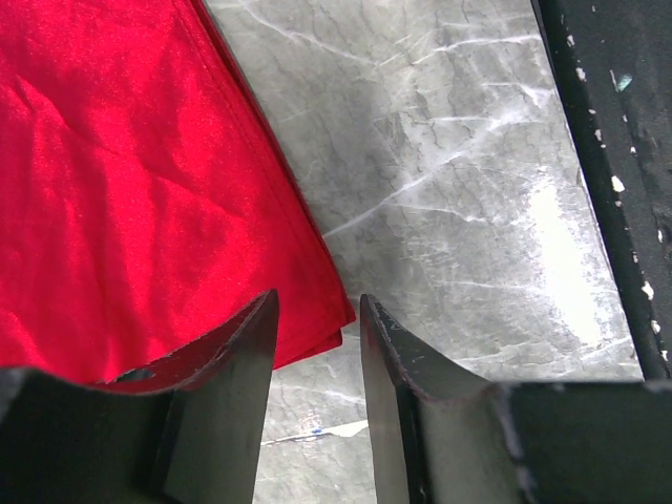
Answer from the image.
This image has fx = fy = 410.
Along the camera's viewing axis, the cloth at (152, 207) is 0.17m out.
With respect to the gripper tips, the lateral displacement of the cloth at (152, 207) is 0.07m to the left.
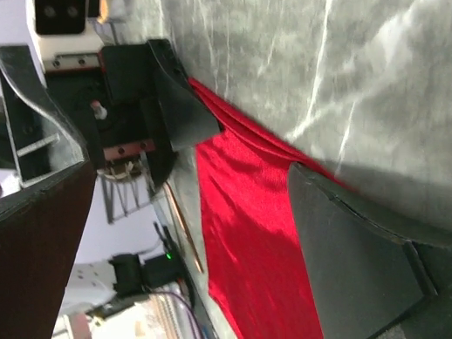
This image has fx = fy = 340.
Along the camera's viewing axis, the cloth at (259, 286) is 0.23m out.
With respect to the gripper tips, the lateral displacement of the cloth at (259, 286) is 0.05m to the right.
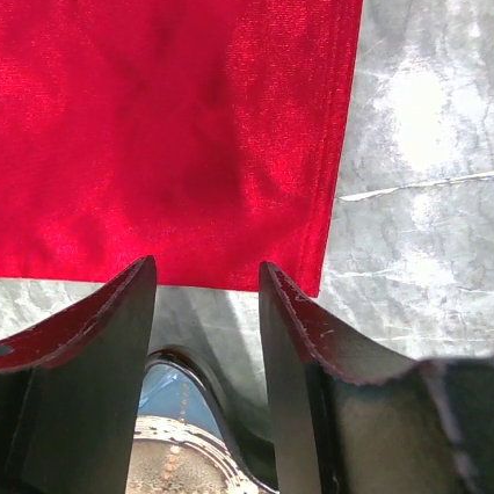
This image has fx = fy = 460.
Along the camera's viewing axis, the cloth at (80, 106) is 0.17m out.
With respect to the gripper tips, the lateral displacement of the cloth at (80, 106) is 0.05m to the left.
